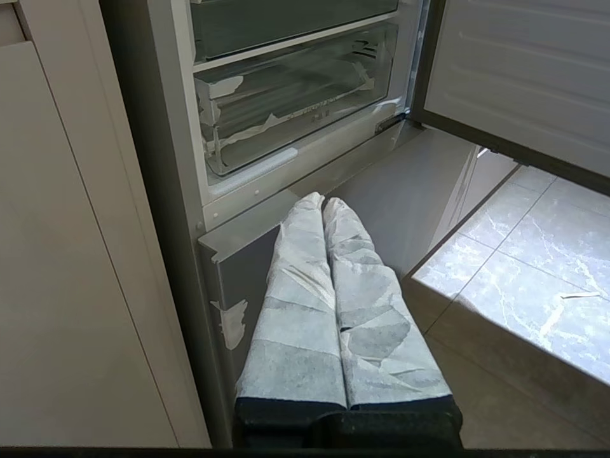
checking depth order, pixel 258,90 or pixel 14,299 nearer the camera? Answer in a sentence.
Comparing pixel 258,90 and pixel 14,299, the smaller distance from the camera belongs to pixel 14,299.
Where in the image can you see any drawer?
285,105
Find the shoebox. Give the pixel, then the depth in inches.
I'd need a view that shows the shoebox, and this one doesn't.
